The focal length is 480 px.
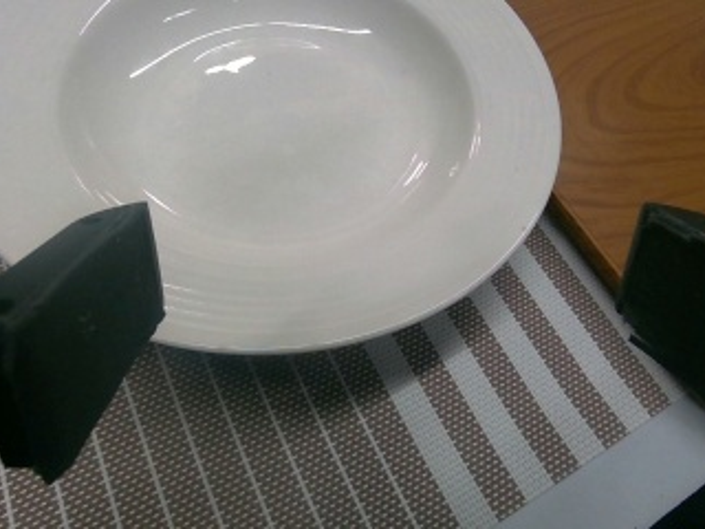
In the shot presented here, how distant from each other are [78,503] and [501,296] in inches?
5.97

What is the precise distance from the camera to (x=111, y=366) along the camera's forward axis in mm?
73

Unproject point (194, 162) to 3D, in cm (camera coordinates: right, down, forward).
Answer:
(-6.1, -4.0, 18.6)

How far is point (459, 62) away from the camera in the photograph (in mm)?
197

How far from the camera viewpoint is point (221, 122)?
7.68 inches

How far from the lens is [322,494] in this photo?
14.3 cm

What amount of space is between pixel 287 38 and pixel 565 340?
0.573 feet

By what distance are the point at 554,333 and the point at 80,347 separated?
0.157 metres

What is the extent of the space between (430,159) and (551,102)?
0.051 metres

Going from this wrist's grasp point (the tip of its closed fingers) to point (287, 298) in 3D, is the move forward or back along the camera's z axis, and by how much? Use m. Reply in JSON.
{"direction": "forward", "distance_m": 0.032}

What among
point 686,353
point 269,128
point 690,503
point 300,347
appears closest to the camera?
point 686,353

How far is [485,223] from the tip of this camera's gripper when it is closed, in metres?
0.062

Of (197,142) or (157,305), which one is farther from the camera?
(197,142)

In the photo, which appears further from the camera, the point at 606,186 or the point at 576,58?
the point at 576,58

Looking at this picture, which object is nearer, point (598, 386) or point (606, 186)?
point (598, 386)

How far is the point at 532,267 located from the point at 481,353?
0.142 feet

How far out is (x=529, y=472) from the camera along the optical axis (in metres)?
0.153

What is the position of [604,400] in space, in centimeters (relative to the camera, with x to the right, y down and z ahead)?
(8.9, 4.8, 16.6)

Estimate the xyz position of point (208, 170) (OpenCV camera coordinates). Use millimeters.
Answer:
(-55, -36, 185)

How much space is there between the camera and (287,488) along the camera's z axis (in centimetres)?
14.3

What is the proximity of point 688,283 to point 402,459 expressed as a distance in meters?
0.104

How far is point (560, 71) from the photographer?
0.234 meters

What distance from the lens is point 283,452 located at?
0.483ft

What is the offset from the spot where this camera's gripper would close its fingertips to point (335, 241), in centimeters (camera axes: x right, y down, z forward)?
(-1.2, -0.4, 6.7)

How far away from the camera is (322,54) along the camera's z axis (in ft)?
0.709

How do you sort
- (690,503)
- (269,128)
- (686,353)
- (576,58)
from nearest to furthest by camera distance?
(686,353)
(690,503)
(269,128)
(576,58)

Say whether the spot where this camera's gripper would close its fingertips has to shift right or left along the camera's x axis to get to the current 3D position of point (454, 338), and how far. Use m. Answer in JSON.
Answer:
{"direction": "right", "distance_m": 0.030}
